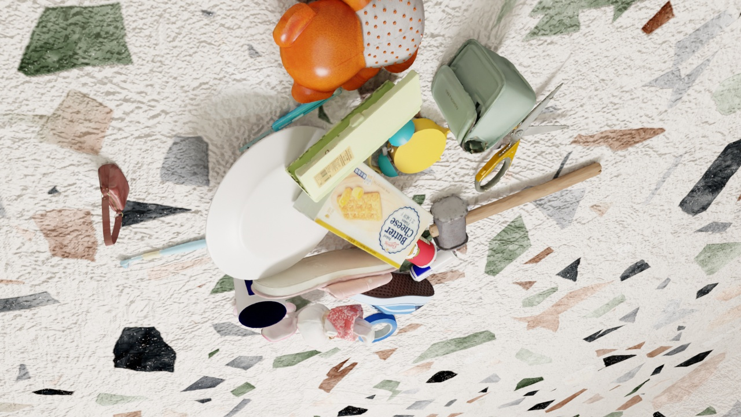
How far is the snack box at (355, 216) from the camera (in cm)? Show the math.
Edge pixels: (304, 192), (416, 264)
Real span across the line of sight ≈ 19.6 cm
Span in the image = √((416 − 304)² + (264 − 192)²) = 133 px
Focal length ≈ 530 px
Depth = focal length × real span / span in the image = 530 × 19.6 / 133 = 78.1 cm
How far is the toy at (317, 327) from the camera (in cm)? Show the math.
Edge pixels: (261, 330), (374, 330)
Real span across the line of sight ≈ 21.0 cm
Span in the image = 374 − 261 = 113 px
Depth = focal length × real span / span in the image = 530 × 21.0 / 113 = 98.5 cm
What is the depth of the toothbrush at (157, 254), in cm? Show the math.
Edge pixels: (120, 263), (205, 243)
Real span across the line of sight ≈ 13.7 cm
Span in the image = √((205 − 120)² + (263 − 243)²) = 87 px
Depth = focal length × real span / span in the image = 530 × 13.7 / 87 = 83.5 cm
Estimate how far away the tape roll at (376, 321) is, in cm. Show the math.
Edge pixels: (364, 318), (396, 328)
Real span across the line of sight ≈ 7.5 cm
Span in the image = √((396 − 364)² + (328 − 318)²) = 34 px
Depth = focal length × real span / span in the image = 530 × 7.5 / 34 = 116.9 cm
